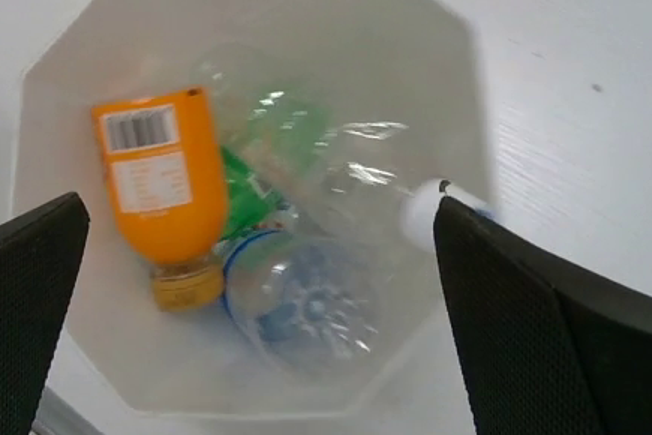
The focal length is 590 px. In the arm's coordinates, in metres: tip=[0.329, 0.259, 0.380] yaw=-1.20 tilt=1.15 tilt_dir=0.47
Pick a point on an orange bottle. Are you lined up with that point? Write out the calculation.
Orange bottle: pixel (158, 140)
Going straight down, the gripper lands at: (367, 266)
Error right in the image ≈ -0.083 m
Error up in the image ≈ 0.051 m
Image right, in the arm's axes = (cos(yaw), sin(yaw)) = (cos(-1.20), sin(-1.20)) = (0.362, -0.932)
Image up, in the arm's axes = (-sin(yaw), cos(yaw)) = (0.932, 0.362)
Move = error right × image right + error up × image up = -0.083 × (0.362, -0.932) + 0.051 × (0.932, 0.362) = (0.017, 0.096) m
New position = tip + move = (0.329, 0.259) + (0.017, 0.096) = (0.346, 0.355) m
Distance to move = √(0.017² + 0.096²) = 0.097 m
Lined up (within 0.02 m)? 0.097 ≥ 0.02, so no
